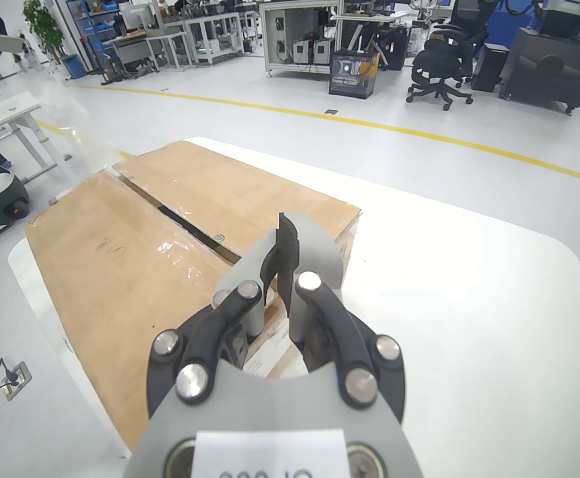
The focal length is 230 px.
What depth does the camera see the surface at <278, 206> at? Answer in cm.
22.7 cm.
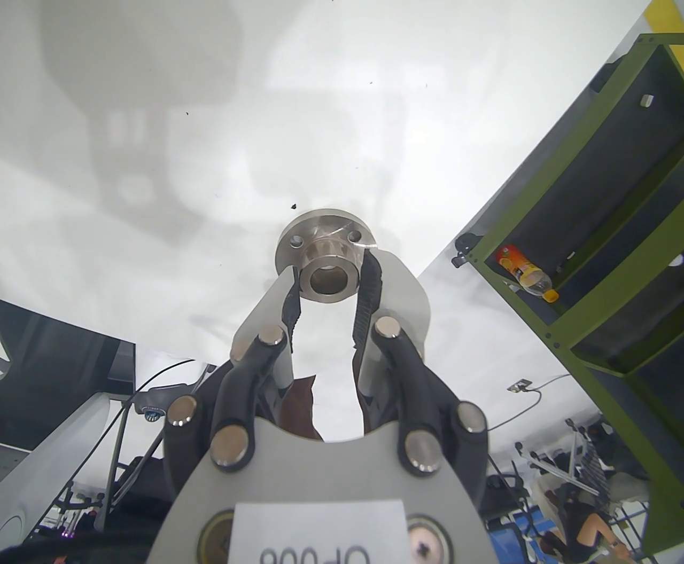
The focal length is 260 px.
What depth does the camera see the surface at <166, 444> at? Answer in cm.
6.0 cm.
